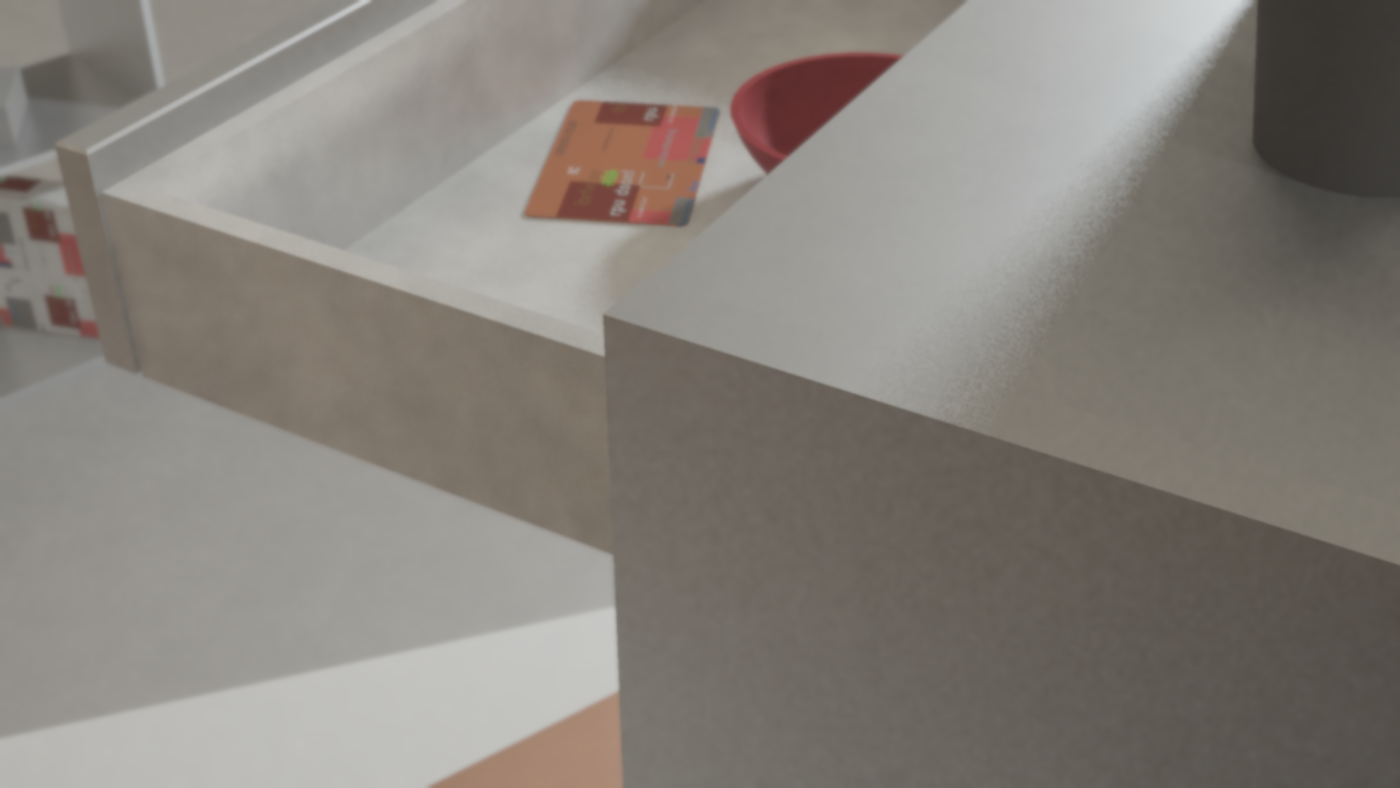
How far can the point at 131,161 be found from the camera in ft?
1.590

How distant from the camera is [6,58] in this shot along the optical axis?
327.6cm

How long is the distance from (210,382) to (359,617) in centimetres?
157.7

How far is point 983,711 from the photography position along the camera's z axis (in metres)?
0.371

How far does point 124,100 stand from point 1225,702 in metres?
2.273

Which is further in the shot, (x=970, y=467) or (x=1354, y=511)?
(x=970, y=467)

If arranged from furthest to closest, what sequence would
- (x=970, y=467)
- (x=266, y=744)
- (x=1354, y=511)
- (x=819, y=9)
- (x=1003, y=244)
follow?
(x=266, y=744)
(x=819, y=9)
(x=1003, y=244)
(x=970, y=467)
(x=1354, y=511)

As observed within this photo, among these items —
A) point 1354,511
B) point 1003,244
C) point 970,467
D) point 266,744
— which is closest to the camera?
point 1354,511

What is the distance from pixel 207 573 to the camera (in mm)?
2096

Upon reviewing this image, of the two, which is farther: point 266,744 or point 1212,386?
point 266,744

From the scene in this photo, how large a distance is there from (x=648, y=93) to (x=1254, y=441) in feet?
1.199

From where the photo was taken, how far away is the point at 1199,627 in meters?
0.331

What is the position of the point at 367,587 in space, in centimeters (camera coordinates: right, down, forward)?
(-38.5, 22.4, 207.5)

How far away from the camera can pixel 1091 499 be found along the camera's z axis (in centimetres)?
32.9

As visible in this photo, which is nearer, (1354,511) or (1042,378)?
(1354,511)

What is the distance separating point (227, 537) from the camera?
2150mm

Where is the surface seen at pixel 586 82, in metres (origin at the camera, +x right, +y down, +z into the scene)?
(-0.042, -0.115, 0.664)

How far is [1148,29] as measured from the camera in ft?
1.595

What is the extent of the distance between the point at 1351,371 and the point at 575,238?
0.915 ft

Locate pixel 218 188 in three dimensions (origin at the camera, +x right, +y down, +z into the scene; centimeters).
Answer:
(-13.6, -5.8, 50.6)

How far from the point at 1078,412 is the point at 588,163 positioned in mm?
303

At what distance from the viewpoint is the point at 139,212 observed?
47.5 cm

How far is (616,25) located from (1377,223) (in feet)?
1.122
